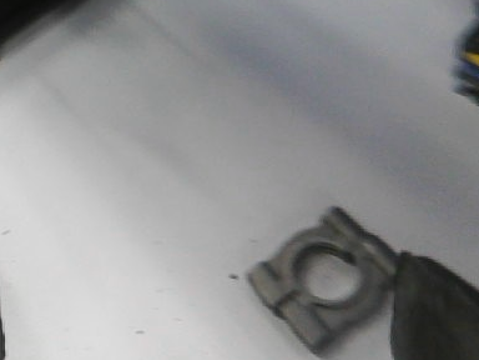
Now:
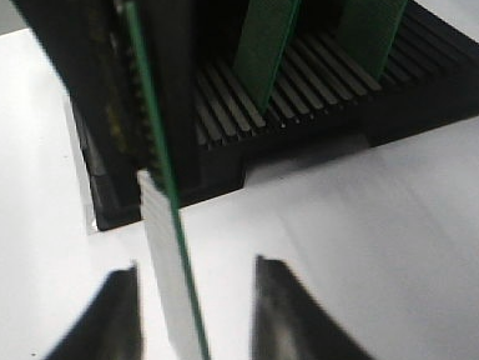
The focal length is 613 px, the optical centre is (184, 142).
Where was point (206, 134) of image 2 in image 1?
out of view
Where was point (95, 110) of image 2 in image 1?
moved
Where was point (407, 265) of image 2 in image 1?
[141, 70]
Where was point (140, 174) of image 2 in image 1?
moved
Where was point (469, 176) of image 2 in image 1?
out of view
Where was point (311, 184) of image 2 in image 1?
[55, 35]
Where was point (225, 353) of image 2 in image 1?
[6, 197]
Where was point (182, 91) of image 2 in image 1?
moved
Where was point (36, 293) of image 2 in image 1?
out of view
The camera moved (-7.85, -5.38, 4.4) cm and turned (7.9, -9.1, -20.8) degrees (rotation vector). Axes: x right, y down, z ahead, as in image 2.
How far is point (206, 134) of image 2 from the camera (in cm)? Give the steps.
Same point in image 1: out of view, so can't triangulate
Estimated depth ≈ 37.2 cm
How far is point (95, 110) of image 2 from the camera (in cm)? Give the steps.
Same point in image 1: it moved, so can't triangulate
Estimated depth ≈ 11.7 cm
